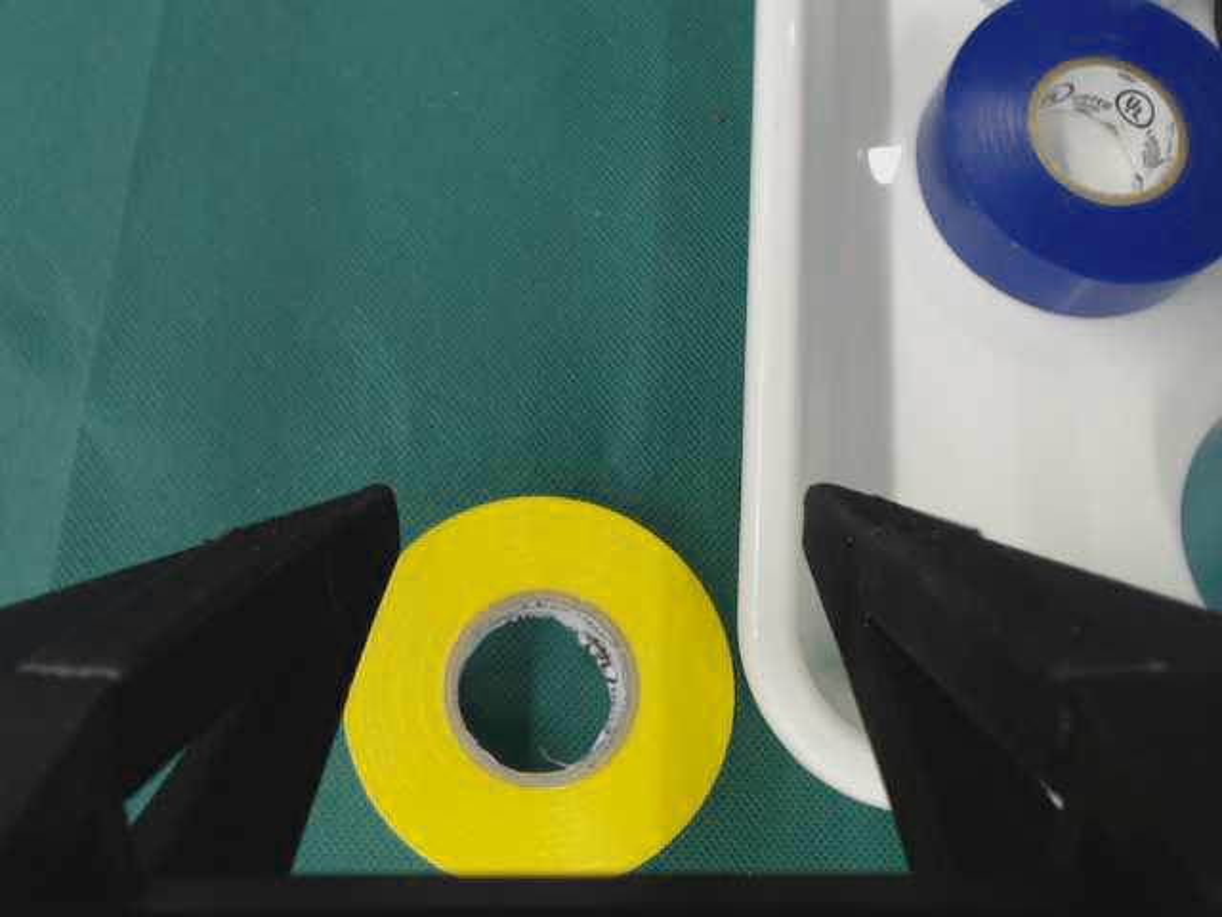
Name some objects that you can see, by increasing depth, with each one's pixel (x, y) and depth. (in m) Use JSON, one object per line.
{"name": "yellow tape roll", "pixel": [659, 640], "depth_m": 0.237}
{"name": "blue tape roll", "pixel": [986, 188], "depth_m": 0.267}
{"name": "white tray", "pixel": [877, 362], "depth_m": 0.274}

